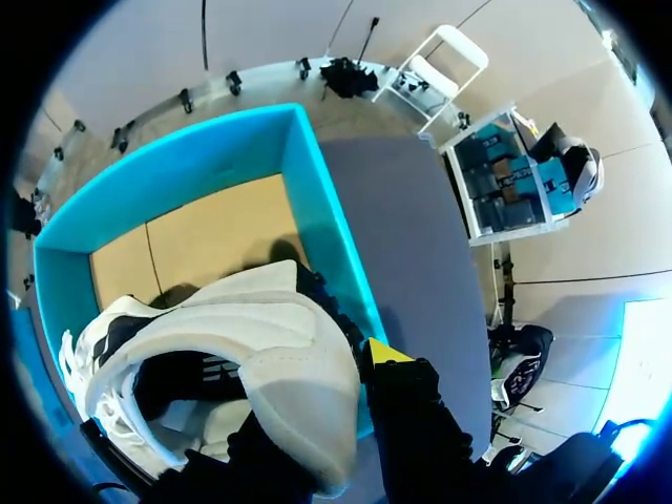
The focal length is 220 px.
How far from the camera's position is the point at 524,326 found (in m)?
1.04

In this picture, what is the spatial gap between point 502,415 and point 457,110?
290.0 centimetres

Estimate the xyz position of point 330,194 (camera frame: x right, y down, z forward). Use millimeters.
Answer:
(-15, -47, 160)

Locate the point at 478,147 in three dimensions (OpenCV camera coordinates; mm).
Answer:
(864, -750, 1182)

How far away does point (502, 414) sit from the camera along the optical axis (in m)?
1.22

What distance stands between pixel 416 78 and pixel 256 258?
6.999ft

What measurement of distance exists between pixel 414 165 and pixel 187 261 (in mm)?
400

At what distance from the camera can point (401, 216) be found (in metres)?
0.35

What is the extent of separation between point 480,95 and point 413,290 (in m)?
2.05

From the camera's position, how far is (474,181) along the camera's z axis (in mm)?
1304

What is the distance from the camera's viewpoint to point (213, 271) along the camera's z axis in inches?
9.41

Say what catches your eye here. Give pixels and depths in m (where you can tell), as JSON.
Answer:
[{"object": "shoebox", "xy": [316, 210], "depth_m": 0.193}, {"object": "shoe", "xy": [264, 358]}]

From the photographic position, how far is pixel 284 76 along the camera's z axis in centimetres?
110.3

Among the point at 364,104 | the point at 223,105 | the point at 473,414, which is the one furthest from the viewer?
the point at 364,104

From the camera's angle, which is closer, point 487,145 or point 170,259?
point 170,259

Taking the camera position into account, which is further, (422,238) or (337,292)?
(422,238)

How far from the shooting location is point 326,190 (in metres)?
0.16

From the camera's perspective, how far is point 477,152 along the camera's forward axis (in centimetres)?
120.6
